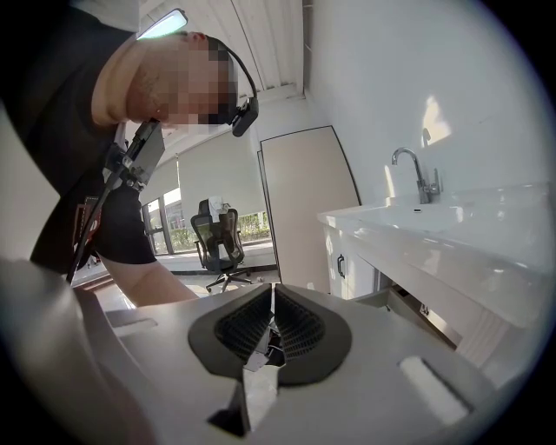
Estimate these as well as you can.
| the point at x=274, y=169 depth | 5 ft |
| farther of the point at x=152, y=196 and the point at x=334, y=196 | the point at x=152, y=196 |
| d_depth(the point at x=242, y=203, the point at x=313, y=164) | 3 ft |
